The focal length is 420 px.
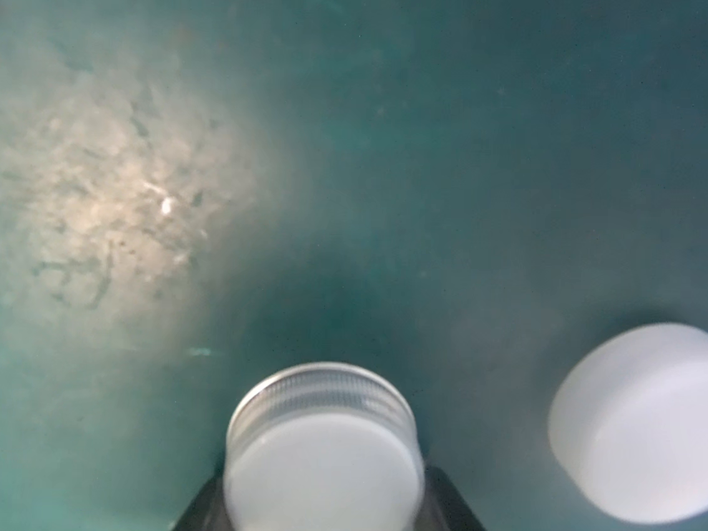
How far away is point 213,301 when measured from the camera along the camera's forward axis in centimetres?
7.4

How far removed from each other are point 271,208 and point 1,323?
5.3 cm

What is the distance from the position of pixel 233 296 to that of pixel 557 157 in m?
0.060

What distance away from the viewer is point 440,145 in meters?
0.070

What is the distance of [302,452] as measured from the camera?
0.076 meters

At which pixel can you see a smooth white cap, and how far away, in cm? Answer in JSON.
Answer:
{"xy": [662, 421], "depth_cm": 8.3}

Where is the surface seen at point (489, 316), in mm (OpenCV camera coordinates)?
(25, 9, 83)

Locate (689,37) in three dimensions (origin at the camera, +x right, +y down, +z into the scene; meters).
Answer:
(0.052, -0.033, 0.071)

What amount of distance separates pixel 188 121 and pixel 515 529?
0.365 feet

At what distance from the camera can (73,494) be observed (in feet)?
0.276

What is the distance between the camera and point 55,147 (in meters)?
0.061

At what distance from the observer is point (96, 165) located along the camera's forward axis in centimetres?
6.3

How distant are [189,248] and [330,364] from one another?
0.111 feet

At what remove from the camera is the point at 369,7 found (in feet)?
0.202

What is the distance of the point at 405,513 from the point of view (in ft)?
0.273

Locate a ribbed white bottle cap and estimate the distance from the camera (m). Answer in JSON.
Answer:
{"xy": [323, 480], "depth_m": 0.078}

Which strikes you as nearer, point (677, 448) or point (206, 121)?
point (206, 121)

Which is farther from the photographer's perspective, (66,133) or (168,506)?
(168,506)
